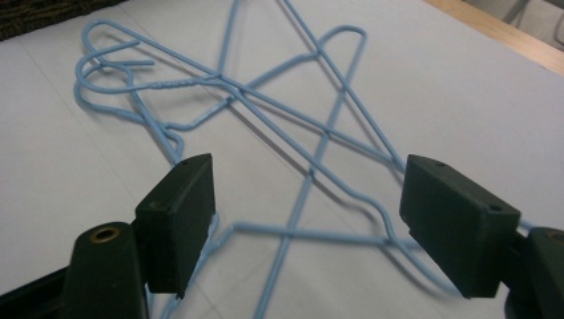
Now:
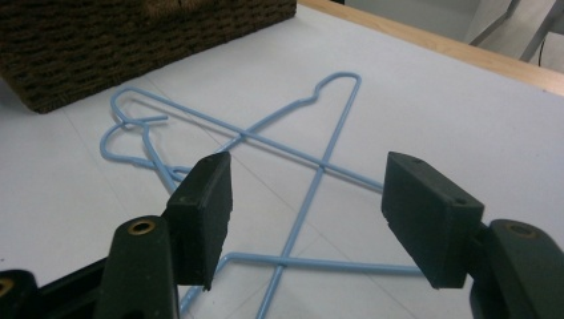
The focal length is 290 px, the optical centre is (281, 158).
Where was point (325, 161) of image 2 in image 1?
[330, 126]
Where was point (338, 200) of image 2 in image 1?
[343, 169]
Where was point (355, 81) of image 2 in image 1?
[361, 38]
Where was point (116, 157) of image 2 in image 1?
[95, 107]
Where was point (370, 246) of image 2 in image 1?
[374, 218]
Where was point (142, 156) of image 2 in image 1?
[128, 107]
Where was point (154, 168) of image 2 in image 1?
[144, 122]
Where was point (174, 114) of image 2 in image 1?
[161, 59]
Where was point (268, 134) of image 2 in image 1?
[268, 92]
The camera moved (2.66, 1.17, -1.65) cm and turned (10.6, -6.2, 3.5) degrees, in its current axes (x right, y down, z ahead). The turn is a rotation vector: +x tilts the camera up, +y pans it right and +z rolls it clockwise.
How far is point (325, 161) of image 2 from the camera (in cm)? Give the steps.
Match in image 1: (330, 126)
Lens distortion: small
Without the rotation = (330, 126) rotated by (-10.6, 6.2, -3.5) degrees = (362, 176)
Parallax in x = 362 - 325 = 37 px
Pixels from centre = 362 - 281 = 81 px
Depth = (focal length · move right - pixels from centre · move ahead) / parallax = (290 · 2.66 - 81 · (-1.65)) / 37 = (771.4 - (-133.65)) / 37 = 905.05 / 37 = 24.5 cm
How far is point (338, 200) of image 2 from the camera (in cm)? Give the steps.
Match in image 1: (343, 169)
Lens distortion: small
Without the rotation = (343, 169) rotated by (-10.6, 6.2, -3.5) degrees = (381, 220)
Parallax in x = 381 - 338 = 43 px
Pixels from centre = 381 - 281 = 100 px
Depth = (focal length · move right - pixels from centre · move ahead) / parallax = (290 · 2.66 - 100 · (-1.65)) / 43 = (771.4 - (-165)) / 43 = 936.4 / 43 = 21.8 cm
